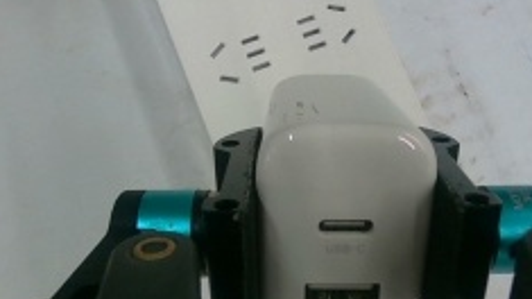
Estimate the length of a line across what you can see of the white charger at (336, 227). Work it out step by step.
Real size ≈ 3.0 cm
Edges: (263, 227), (426, 227)
Apparent size = 426 - 263 = 163 px
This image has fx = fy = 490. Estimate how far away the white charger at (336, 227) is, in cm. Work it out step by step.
Depth = focal length * real size / apparent size = 490 * 3.0 / 163 = 9.0 cm
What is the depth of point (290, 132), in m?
0.086
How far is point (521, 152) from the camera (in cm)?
23.5
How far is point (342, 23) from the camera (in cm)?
20.9
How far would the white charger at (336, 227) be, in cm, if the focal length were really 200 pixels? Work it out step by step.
Depth = focal length * real size / apparent size = 200 * 3.0 / 163 = 3.7 cm
